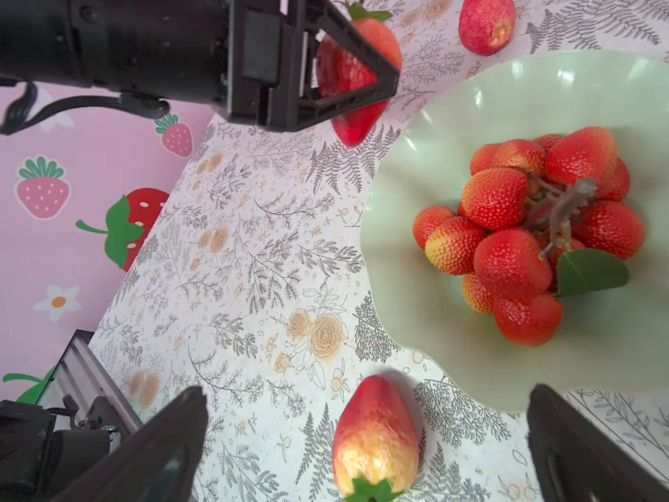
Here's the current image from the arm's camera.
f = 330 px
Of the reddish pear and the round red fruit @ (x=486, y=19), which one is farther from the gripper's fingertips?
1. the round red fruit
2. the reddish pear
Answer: 1.
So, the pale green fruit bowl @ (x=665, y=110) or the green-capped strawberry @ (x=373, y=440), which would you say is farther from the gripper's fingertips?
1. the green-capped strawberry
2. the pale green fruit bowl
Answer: 2.
